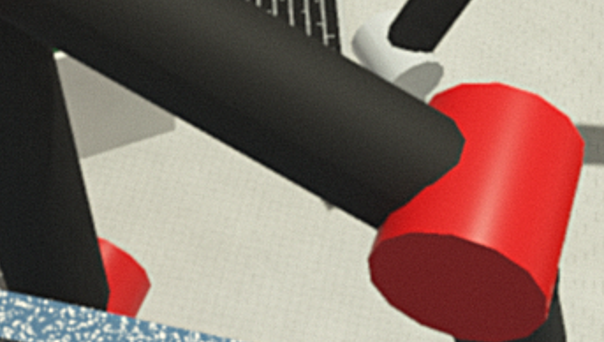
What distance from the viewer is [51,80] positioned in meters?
0.708

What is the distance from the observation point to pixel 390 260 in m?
0.615

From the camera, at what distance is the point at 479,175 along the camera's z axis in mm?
600

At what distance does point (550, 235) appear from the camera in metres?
0.604

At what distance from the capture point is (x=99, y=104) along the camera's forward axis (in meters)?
1.175

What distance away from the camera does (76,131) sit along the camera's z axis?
1.192 m
